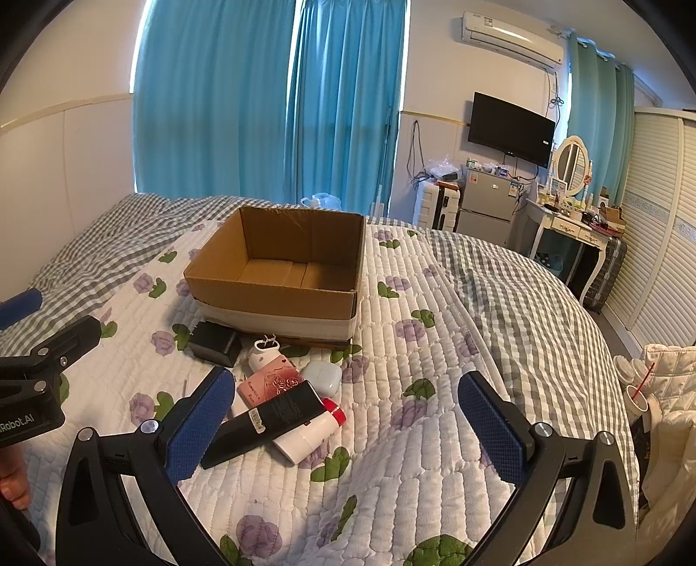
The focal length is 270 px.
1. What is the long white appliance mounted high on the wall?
It is an air conditioner.
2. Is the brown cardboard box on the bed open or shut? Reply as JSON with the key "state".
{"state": "open"}
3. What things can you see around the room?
I can see a bed with a floral quilt, a cardboard box, a black tube, a white tube with a red cap, blue curtains, a television, a small fridge, a suitcase and a dressing table with a mirror.
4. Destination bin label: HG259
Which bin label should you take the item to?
The item should go to the bin labelled HG259.
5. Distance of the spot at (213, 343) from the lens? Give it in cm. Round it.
approx. 31 cm
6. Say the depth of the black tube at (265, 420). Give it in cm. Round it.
approx. 23 cm
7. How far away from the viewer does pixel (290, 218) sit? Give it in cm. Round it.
approx. 42 cm
